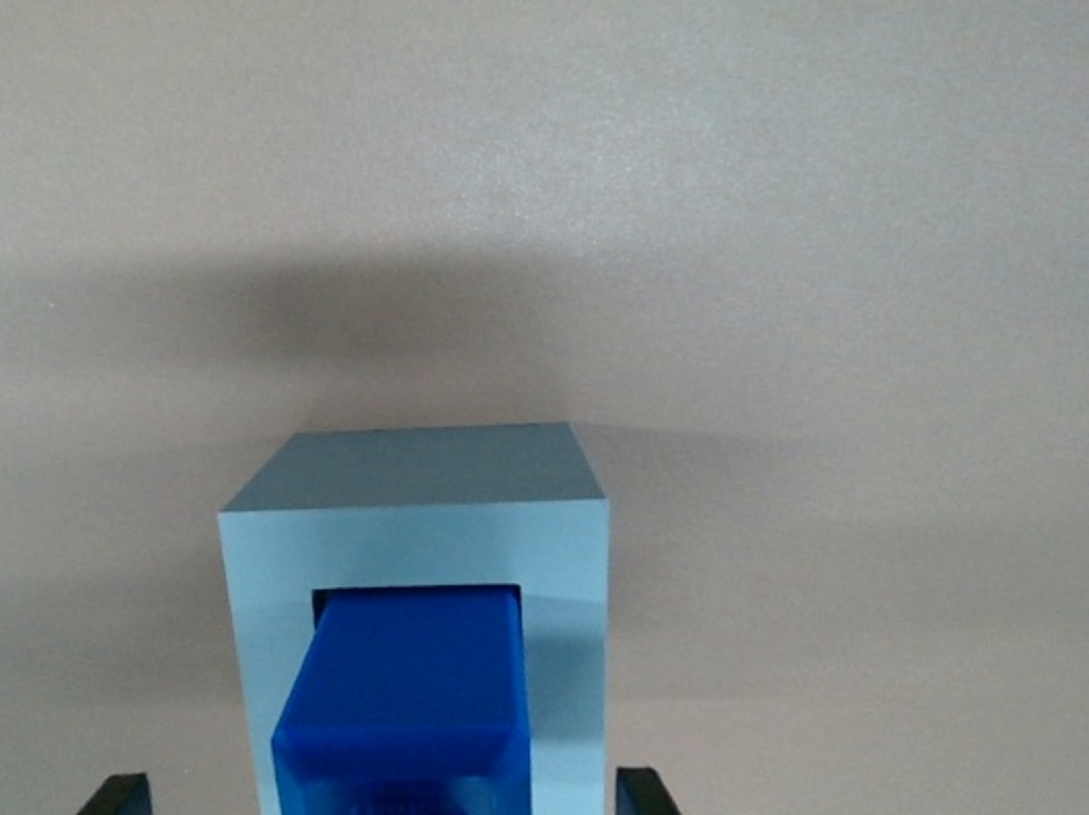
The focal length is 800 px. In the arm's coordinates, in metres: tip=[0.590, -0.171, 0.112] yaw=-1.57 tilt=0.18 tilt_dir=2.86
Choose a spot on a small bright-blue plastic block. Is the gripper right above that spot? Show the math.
Small bright-blue plastic block: pixel (401, 750)
Spot straight below the gripper: (391, 765)
Gap right in the image ≈ 0.004 m
Gap up in the image ≈ 0.014 m
Image right, in the arm's axes = (cos(yaw), sin(yaw)) = (cos(-1.57), sin(-1.57)) = (0.001, -1.000)
Image up, in the arm's axes = (-sin(yaw), cos(yaw)) = (1.000, 0.001)
Move = gap right × image right + gap up × image up = 0.004 × (0.001, -1.000) + 0.014 × (1.000, 0.001) = (0.014, -0.004) m
Goal = tip + move = (0.590, -0.171) + (0.014, -0.004) = (0.604, -0.175) m
Distance to move = √(0.014² + (-0.004)²) = 0.015 m
Lined up (within 0.02 m)? 0.015 < 0.02, so yes
